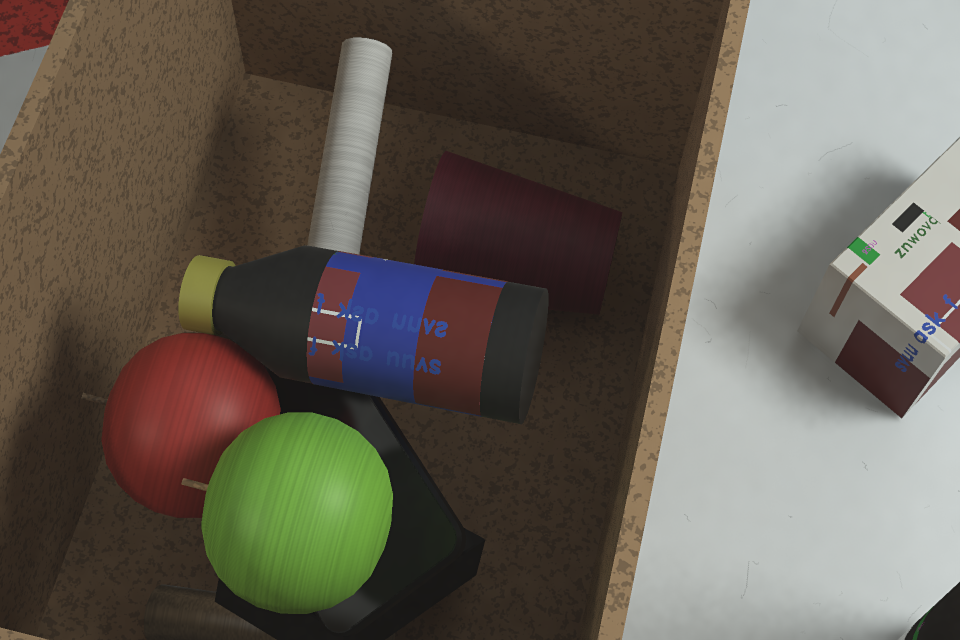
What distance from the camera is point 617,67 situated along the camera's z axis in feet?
2.498

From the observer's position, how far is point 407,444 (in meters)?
0.613

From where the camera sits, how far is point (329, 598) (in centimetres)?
53.7

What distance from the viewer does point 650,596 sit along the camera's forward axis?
2.379 ft

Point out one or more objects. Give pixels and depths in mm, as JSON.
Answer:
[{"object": "cup", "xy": [517, 233], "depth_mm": 726}]

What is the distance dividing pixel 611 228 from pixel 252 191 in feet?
0.665

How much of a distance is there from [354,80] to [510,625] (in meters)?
0.268

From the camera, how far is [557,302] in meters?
0.742

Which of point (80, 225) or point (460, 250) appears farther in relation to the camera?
point (460, 250)

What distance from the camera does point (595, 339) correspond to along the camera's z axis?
0.780 m

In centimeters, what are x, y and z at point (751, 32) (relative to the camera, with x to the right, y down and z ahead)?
(15.5, -16.4, 87.1)

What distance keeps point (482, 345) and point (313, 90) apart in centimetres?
32.8

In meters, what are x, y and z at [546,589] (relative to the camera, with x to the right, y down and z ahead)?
(0.031, 0.127, 0.722)

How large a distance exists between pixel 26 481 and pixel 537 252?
0.254 metres

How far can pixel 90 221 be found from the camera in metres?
0.656

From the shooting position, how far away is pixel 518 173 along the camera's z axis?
823 millimetres

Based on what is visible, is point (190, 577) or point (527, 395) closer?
point (527, 395)

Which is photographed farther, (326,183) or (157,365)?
(326,183)
